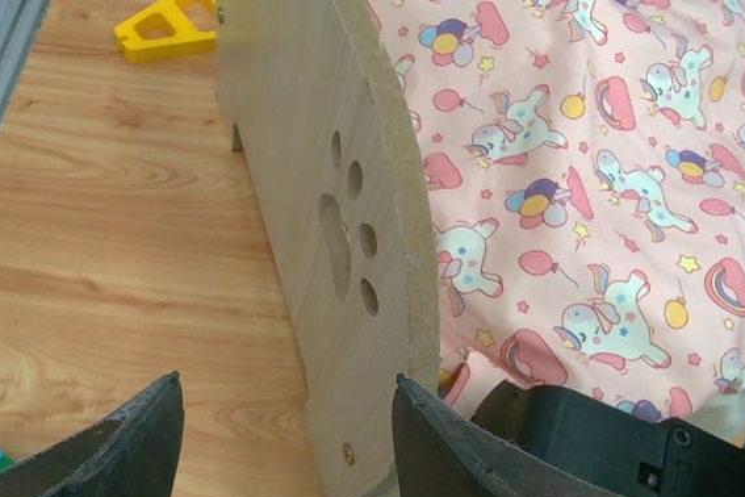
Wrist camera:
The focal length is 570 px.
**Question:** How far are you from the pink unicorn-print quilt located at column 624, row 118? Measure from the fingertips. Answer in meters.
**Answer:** 0.307 m

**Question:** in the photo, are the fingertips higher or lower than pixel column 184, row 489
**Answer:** higher

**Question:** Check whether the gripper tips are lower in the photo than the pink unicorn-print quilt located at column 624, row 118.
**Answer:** yes

